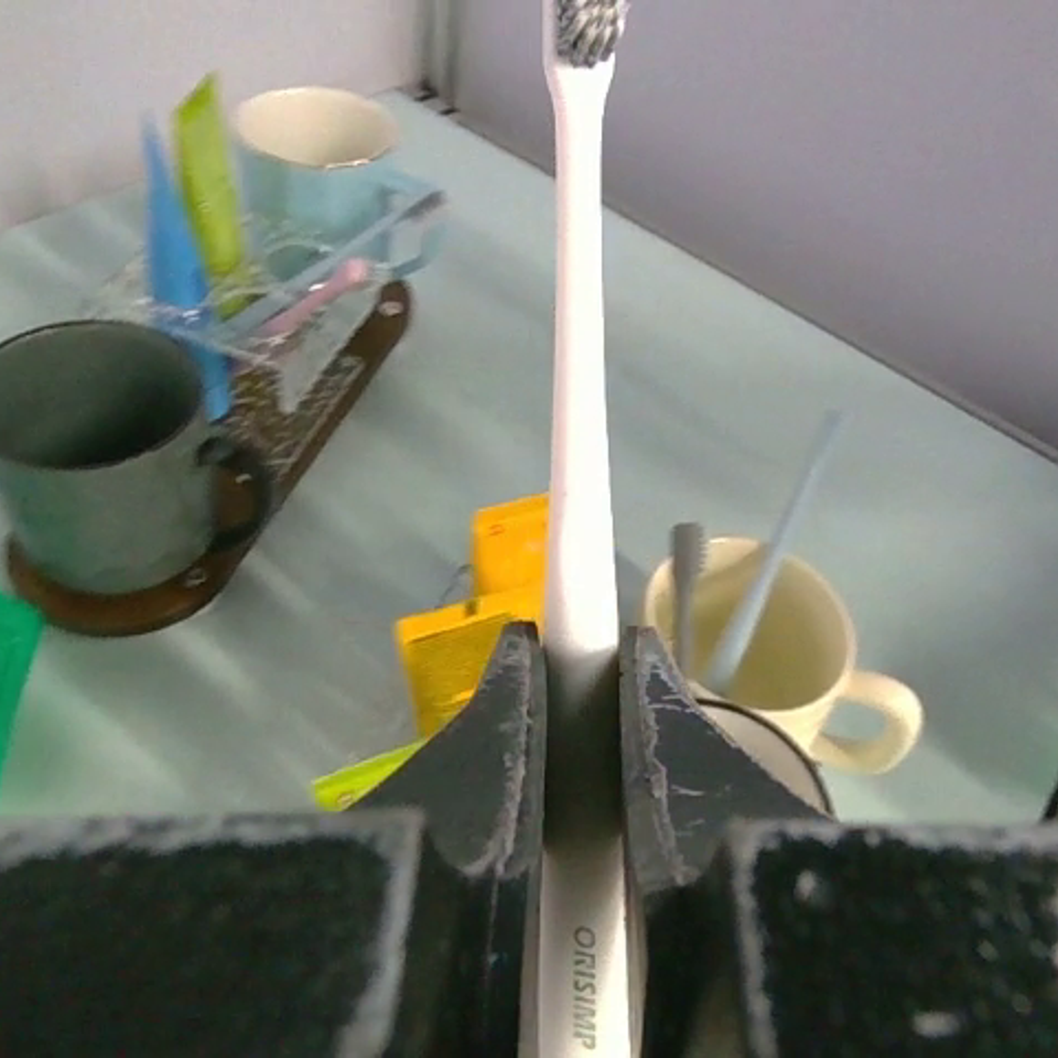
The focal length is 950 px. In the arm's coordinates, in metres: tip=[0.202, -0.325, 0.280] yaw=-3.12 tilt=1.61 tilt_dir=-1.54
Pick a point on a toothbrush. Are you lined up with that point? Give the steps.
Toothbrush: at (578, 1001)
Spot straight below the gripper: (598, 651)
Offset right in the image ≈ -0.003 m
Offset up in the image ≈ -0.055 m
Image right, in the arm's axes = (cos(yaw), sin(yaw)) = (cos(-3.12), sin(-3.12)) = (-1.000, -0.022)
Image up, in the arm's axes = (-sin(yaw), cos(yaw)) = (0.022, -1.000)
Move = offset right · image right + offset up · image up = -0.003 · (-1.000, -0.022) + (-0.055) · (0.022, -1.000) = (0.002, 0.055) m
Goal = tip + move = (0.202, -0.325) + (0.002, 0.055) = (0.204, -0.270) m
Length of the move = √(0.002² + 0.055²) = 0.055 m
Lined up (within 0.02 m)? 0.055 ≥ 0.02, so no
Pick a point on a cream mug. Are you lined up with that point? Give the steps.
Cream mug: at (799, 673)
Spot straight below the gripper: (598, 651)
Offset right in the image ≈ 0.123 m
Offset up in the image ≈ 0.150 m (as if seen from straight overhead; perspective puts the point's pixel below the landing spot)
Image right, in the arm's axes = (cos(yaw), sin(yaw)) = (cos(-3.12), sin(-3.12)) = (-1.000, -0.022)
Image up, in the arm's axes = (-sin(yaw), cos(yaw)) = (0.022, -1.000)
Move = offset right · image right + offset up · image up = 0.123 · (-1.000, -0.022) + 0.150 · (0.022, -1.000) = (-0.120, -0.153) m
Goal = tip + move = (0.202, -0.325) + (-0.120, -0.153) = (0.082, -0.478) m
Length of the move = √((-0.120)² + (-0.153)²) = 0.194 m
Lined up (within 0.02 m)? 0.194 ≥ 0.02, so no
